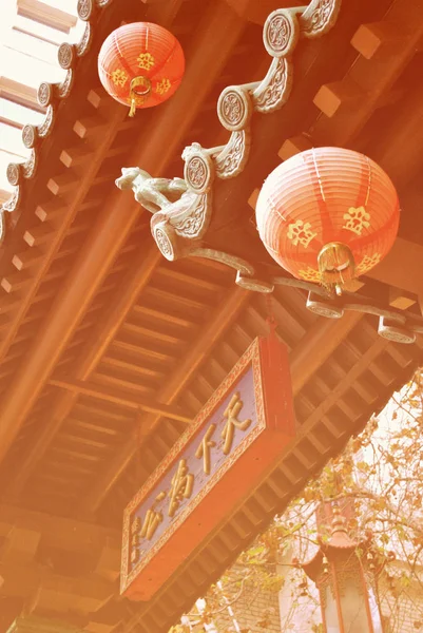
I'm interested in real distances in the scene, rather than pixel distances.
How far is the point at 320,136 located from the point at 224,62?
0.97 meters

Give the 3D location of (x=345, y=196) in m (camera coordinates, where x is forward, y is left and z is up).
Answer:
(3.43, -0.58, 0.52)

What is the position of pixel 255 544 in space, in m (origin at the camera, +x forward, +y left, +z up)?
(13.44, -0.75, -3.86)

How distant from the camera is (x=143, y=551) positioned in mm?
6004

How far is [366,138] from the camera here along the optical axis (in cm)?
415

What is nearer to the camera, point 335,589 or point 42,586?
point 42,586

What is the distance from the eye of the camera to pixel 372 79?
12.2 ft

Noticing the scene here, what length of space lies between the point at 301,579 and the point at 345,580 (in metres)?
5.13

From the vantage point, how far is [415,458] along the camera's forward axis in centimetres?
1310

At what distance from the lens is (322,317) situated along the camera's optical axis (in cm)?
570

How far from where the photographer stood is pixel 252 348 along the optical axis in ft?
16.6

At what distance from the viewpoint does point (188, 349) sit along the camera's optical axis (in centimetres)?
637

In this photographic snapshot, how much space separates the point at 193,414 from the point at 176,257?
264cm

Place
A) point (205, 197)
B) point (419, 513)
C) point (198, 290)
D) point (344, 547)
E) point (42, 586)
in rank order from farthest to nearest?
point (419, 513) > point (344, 547) > point (42, 586) > point (198, 290) > point (205, 197)

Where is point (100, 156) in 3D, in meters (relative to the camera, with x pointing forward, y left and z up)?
(5.00, 0.70, 1.01)

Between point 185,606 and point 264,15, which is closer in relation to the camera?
point 264,15

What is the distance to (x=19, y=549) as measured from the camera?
24.2ft

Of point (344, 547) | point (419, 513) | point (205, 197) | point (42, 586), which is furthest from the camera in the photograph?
point (419, 513)

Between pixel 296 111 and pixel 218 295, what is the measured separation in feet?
7.55

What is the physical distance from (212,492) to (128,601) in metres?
3.53

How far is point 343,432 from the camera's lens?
6.15m

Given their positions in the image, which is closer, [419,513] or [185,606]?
[185,606]

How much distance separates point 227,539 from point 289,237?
4.48 meters
